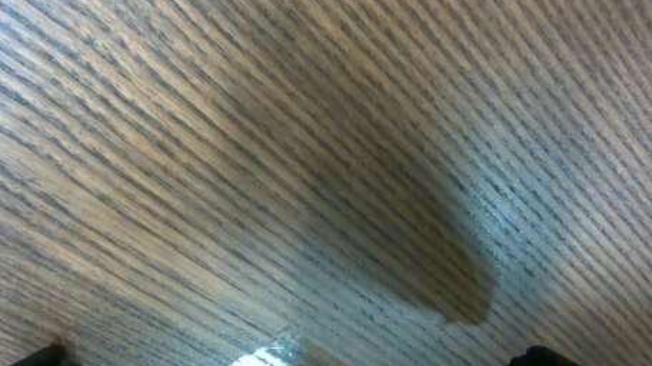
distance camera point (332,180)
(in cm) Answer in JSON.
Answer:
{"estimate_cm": 8.5}
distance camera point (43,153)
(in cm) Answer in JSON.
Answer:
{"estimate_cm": 7.4}
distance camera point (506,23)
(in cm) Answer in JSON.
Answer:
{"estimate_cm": 7.8}
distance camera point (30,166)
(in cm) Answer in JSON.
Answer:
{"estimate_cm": 7.4}
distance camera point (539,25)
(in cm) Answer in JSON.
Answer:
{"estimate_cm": 7.9}
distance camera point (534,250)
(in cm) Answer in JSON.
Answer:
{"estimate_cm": 10.0}
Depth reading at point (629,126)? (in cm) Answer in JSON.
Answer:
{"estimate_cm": 9.0}
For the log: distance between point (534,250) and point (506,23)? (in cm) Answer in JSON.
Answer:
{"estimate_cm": 4.8}
